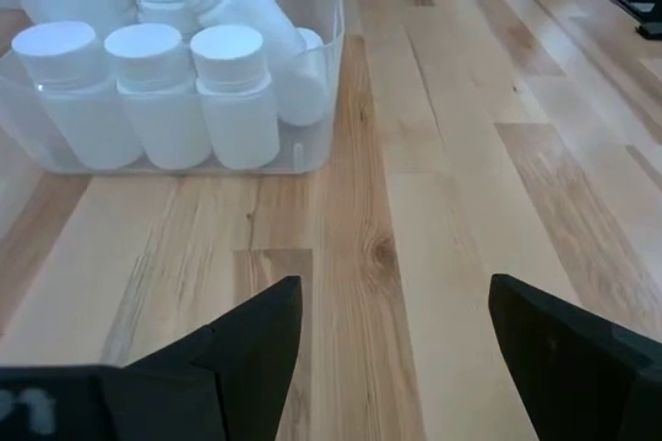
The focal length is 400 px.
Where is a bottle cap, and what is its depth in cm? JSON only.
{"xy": [145, 48], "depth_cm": 18.7}
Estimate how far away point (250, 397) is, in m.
0.071
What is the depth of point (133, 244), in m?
0.201
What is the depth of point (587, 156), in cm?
27.3
